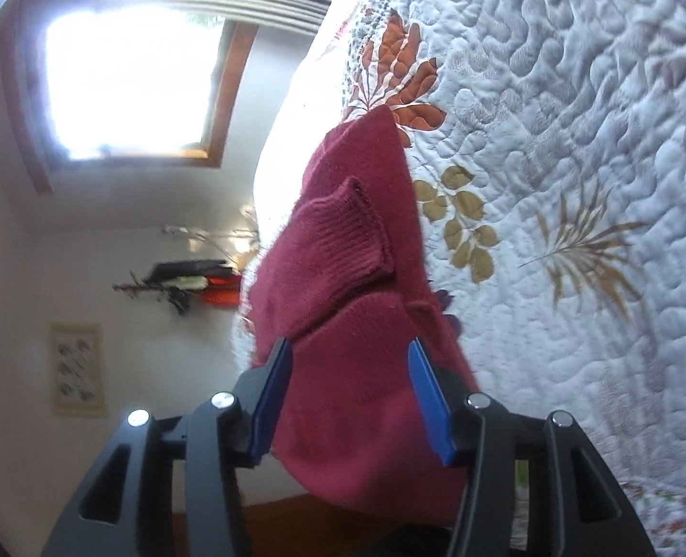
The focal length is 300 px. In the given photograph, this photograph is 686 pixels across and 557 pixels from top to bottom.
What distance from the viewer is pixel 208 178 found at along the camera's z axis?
228.9 cm

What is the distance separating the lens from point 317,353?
10.71 inches

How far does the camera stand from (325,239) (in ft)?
0.84

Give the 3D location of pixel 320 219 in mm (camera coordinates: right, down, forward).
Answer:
(-20, -52, 253)

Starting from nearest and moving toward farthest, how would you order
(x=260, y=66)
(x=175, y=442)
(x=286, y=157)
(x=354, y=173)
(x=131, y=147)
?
(x=175, y=442) < (x=354, y=173) < (x=286, y=157) < (x=260, y=66) < (x=131, y=147)

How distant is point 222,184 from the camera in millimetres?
2406

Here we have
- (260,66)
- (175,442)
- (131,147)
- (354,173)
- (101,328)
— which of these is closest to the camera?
(175,442)

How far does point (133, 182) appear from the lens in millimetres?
1999

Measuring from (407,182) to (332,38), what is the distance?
2.831 feet

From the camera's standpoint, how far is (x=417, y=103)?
0.705 ft

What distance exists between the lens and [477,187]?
0.20 m

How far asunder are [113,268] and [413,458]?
313.0cm

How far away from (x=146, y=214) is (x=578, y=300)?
3.16 meters

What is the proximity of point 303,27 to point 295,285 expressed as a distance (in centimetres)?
160.5

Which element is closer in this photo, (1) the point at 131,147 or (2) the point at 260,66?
(2) the point at 260,66

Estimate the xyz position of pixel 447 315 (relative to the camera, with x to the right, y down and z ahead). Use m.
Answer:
(0.079, 0.028, 0.212)

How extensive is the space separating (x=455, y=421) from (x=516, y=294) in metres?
0.14

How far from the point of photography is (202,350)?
2.48 m

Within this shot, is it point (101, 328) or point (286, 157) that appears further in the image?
point (101, 328)

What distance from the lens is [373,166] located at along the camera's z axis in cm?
21.5

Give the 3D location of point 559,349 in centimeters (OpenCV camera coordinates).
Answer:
(14.4, 4.8, 15.3)

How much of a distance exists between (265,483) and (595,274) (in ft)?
9.22
